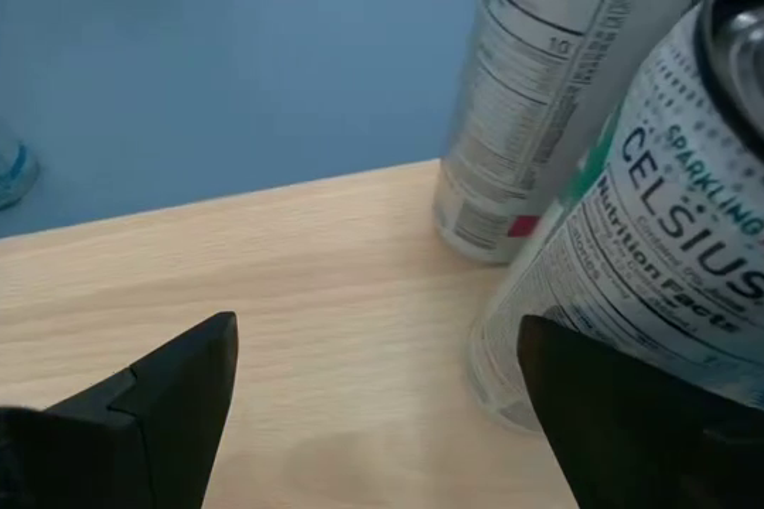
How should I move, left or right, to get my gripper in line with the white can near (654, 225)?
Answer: Right.
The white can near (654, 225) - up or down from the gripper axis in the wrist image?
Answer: Up.
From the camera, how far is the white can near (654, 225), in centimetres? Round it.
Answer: Around 8 centimeters.
